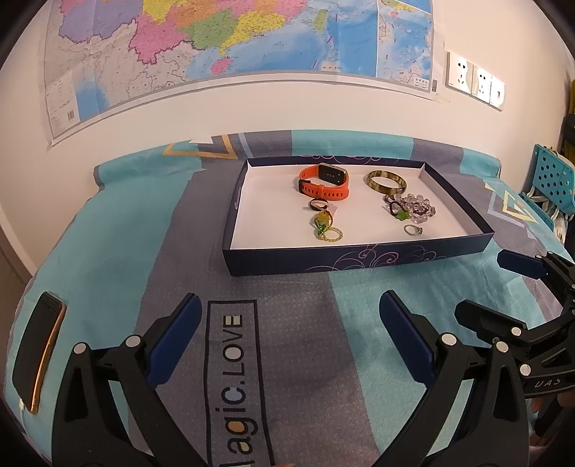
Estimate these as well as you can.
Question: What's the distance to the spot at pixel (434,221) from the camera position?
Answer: From the lens, the spot at pixel (434,221) is about 23.9 cm away.

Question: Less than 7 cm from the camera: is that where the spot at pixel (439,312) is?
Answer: No

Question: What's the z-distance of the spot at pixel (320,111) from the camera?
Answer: In camera coordinates, the spot at pixel (320,111) has a depth of 35.6 cm.

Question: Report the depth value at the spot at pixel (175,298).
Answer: From the look of it, the spot at pixel (175,298) is 16.4 cm from the camera.

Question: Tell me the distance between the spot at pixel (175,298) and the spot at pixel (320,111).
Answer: As the crow flies, the spot at pixel (175,298) to the spot at pixel (320,111) is 36.7 cm.

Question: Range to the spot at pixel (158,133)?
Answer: From where the picture was taken, the spot at pixel (158,133) is about 34.4 cm away.

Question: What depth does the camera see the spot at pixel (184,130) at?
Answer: Along the camera's viewing axis, the spot at pixel (184,130) is 34.9 cm out.

